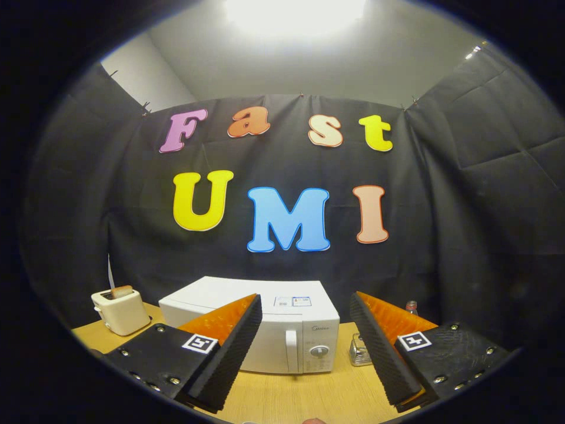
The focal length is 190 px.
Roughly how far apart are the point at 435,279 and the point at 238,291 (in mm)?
804

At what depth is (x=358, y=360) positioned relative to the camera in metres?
0.307

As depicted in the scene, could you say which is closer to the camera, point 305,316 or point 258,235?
point 305,316

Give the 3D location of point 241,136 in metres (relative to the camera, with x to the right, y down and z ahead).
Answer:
(-0.215, -0.431, 0.891)

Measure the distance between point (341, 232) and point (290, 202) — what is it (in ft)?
0.838

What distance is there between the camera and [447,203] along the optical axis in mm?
580

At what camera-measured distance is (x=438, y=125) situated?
0.605 meters

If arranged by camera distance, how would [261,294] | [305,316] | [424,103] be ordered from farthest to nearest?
[424,103] → [261,294] → [305,316]

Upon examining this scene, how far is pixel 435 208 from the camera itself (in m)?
0.654

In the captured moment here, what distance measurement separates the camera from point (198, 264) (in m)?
0.755

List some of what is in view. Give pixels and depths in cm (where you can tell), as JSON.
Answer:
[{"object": "cream toaster", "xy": [120, 311]}, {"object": "white microwave", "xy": [271, 341], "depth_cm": 29.4}, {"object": "wooden table", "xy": [302, 400]}, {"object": "round dial", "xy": [318, 351], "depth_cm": 28.4}, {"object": "small glass jar", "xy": [359, 351]}]

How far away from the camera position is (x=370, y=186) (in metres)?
0.796

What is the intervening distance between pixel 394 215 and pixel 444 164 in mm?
373

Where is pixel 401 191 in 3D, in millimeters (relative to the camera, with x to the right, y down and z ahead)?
(544, -115, 765)

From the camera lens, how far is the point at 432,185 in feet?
2.224

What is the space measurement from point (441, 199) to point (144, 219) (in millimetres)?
1369

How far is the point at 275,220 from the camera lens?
31.10 inches
